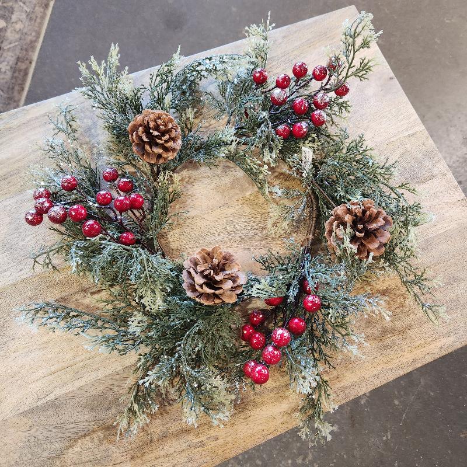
From the lens, the large pine cone at <361, 226> is about 59.9 cm away.
The z-distance from the camera to point <206, 258> is 59.4 cm.
The red berry cluster at <82, 210> lies at roughly 61.9 cm from the camera.
